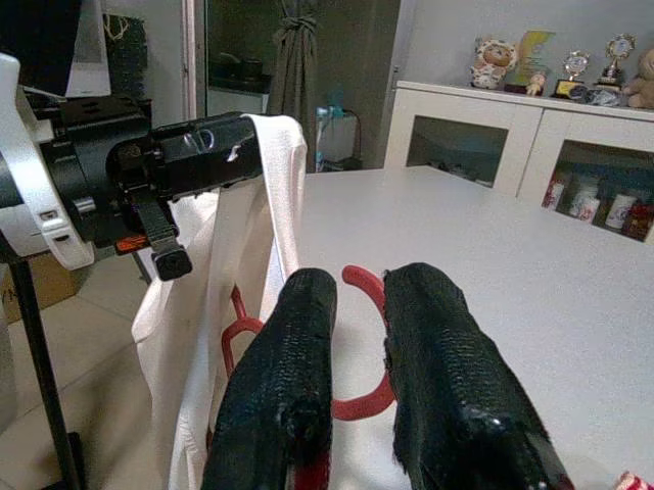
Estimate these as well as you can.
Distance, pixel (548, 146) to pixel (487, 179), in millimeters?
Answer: approximately 166 millimeters
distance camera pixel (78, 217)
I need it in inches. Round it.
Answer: approximately 7 inches
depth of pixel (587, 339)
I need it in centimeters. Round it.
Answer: approximately 41 centimeters
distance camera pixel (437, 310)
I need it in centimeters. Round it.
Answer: approximately 8 centimeters
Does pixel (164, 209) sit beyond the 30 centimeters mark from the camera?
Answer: no
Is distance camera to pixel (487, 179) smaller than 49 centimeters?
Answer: no
